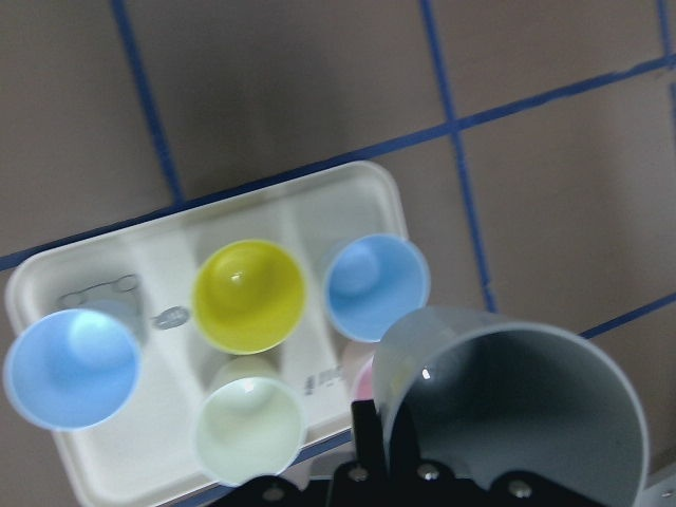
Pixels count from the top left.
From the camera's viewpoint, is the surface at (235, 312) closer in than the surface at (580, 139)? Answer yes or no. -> yes
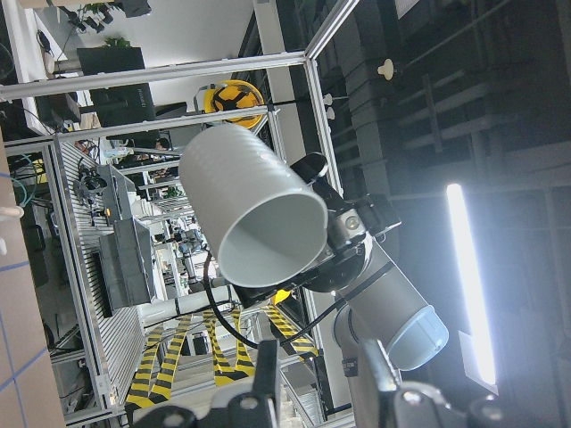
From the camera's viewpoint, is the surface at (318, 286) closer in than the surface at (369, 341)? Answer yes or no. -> no
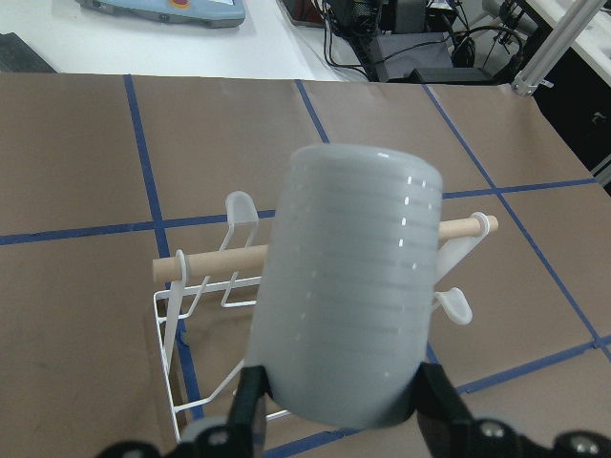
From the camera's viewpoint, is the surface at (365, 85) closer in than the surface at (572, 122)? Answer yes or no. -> yes
